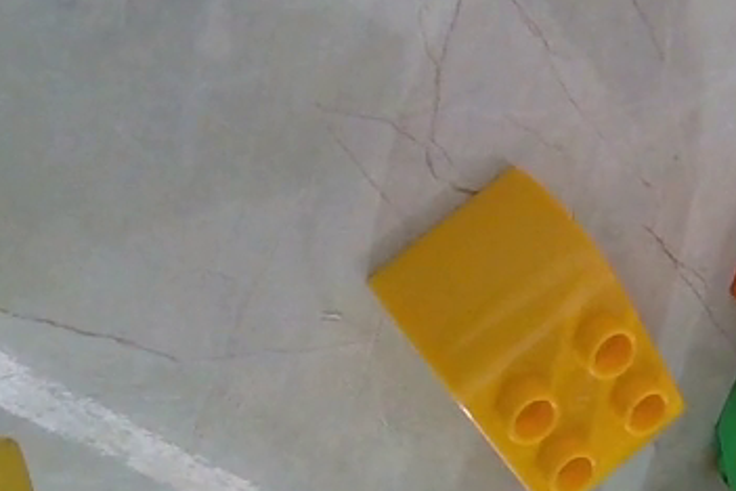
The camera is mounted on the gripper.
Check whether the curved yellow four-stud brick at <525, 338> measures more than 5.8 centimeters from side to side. no
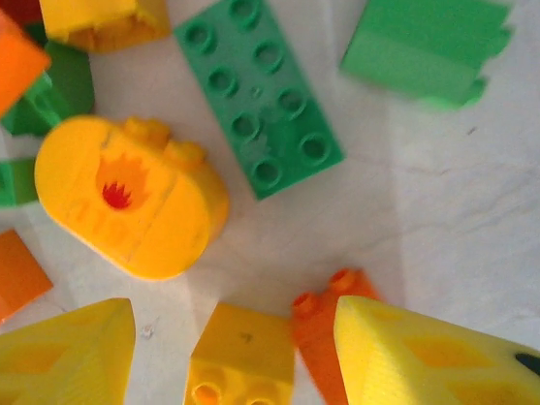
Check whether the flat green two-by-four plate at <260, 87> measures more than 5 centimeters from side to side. no
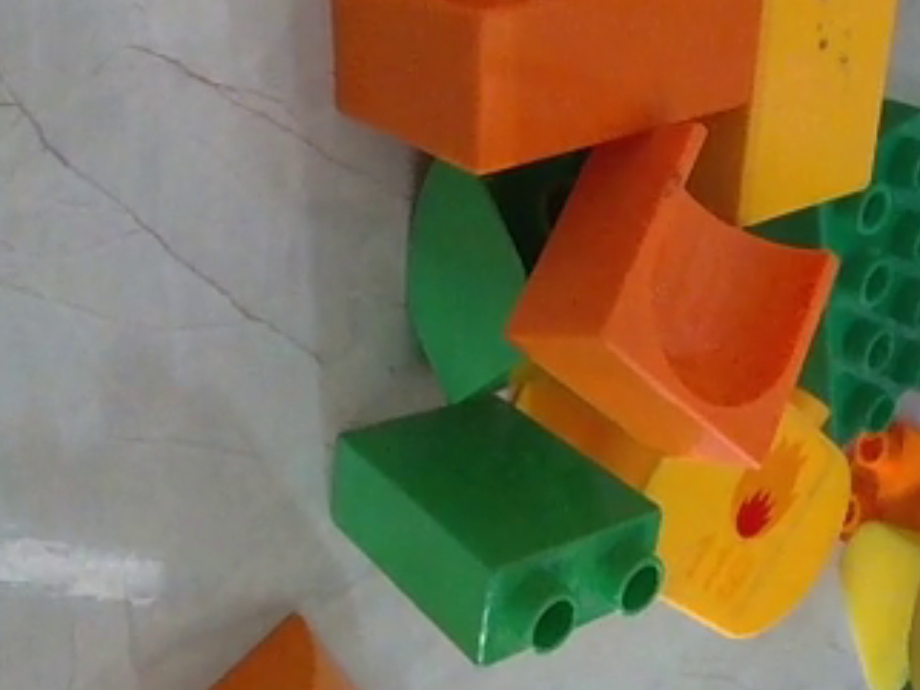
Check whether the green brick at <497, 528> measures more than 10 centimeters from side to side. no
